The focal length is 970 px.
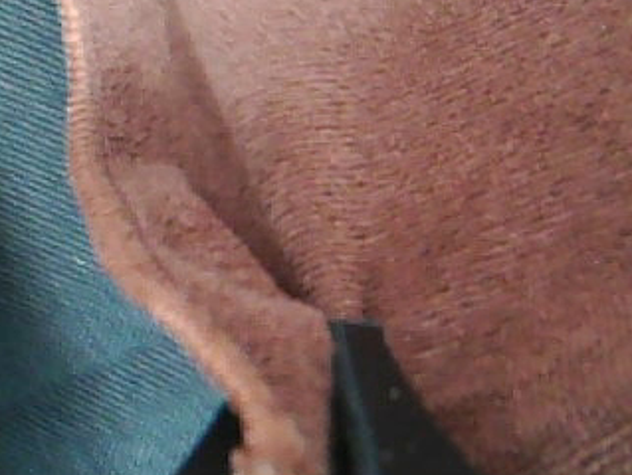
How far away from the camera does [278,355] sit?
0.108 m

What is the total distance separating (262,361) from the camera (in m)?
0.106

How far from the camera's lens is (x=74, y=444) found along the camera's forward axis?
0.829 feet

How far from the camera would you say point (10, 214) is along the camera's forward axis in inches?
9.10

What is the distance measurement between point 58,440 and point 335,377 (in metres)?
0.167

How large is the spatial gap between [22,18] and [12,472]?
0.383ft

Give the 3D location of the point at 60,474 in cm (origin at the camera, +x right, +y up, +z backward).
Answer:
(-6.5, -6.0, -25.6)

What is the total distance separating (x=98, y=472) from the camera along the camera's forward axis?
0.255 m

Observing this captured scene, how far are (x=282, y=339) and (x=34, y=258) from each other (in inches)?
5.41

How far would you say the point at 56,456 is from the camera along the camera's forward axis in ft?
0.835

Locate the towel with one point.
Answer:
(553, 64)

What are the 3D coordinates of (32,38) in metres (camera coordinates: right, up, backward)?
(-0.063, 0.045, -0.216)

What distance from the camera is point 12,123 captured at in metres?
0.224

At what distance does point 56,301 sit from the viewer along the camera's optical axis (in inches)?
9.39
